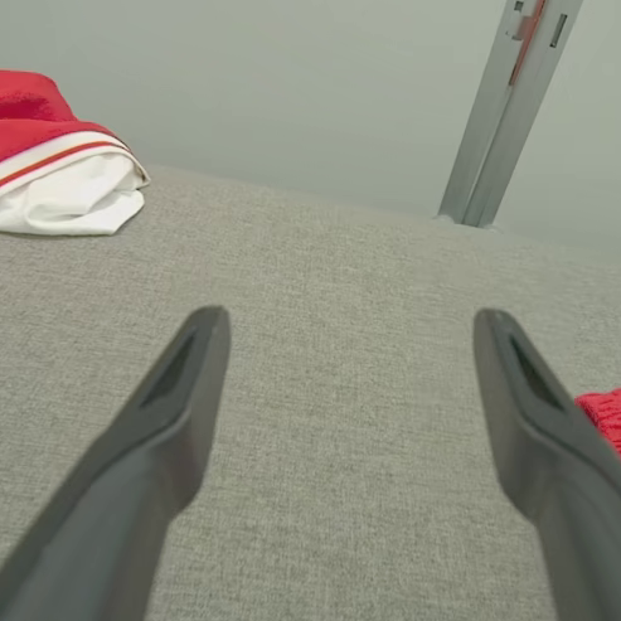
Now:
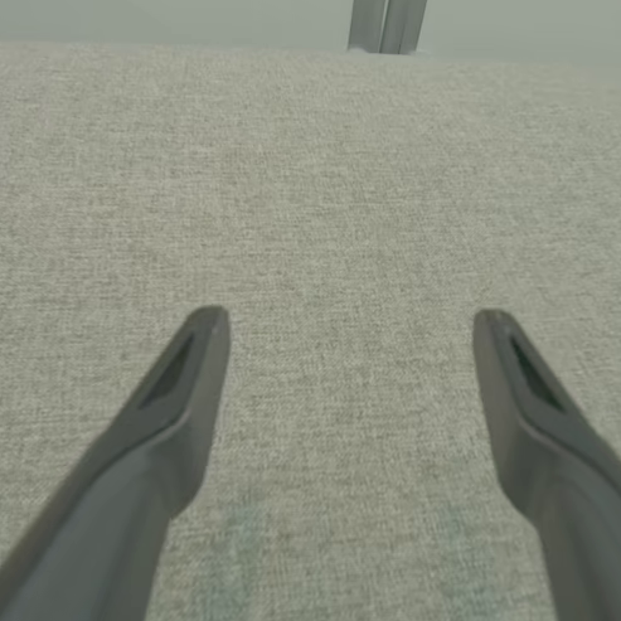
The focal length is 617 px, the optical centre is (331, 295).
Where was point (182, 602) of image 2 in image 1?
[335, 489]
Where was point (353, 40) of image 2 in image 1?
[442, 210]
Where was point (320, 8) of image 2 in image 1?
[422, 181]
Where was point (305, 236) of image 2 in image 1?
[411, 330]
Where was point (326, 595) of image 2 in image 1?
[409, 504]
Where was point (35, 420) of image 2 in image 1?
[261, 392]
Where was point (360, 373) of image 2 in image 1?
[438, 408]
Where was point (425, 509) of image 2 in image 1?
[467, 479]
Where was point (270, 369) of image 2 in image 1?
[387, 395]
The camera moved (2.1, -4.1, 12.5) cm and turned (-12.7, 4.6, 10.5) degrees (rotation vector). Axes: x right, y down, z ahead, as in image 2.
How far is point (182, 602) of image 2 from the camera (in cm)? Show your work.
In image 1: (335, 489)
Lens distortion: small
Without the rotation = (335, 489) rotated by (12.7, -4.6, -10.5) degrees = (308, 348)
Shift in y = 348 - 602 = -254 px
Pixels from centre = 348 - 295 = 53 px
Depth = (focal length · move down - pixels from centre · move ahead) / shift = (617 · (-4.1) - 53 · 12.5) / (-254) = (-2529.7 - 662.5) / (-254) = -3192.2 / (-254) = 12.6 cm
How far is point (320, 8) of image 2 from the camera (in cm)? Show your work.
In image 1: (422, 181)
Lens distortion: small
Without the rotation = (422, 181) rotated by (12.7, -4.6, -10.5) degrees = (340, 22)
Shift in x = 340 - 320 = 20 px
Pixels from centre = 340 - 331 = 9 px
Depth = (focal length · move right - pixels from centre · move ahead) / shift = (617 · 2.1 - 9 · 12.5) / 20 = (1295.7 - 112.5) / 20 = 1183.2 / 20 = 59.2 cm
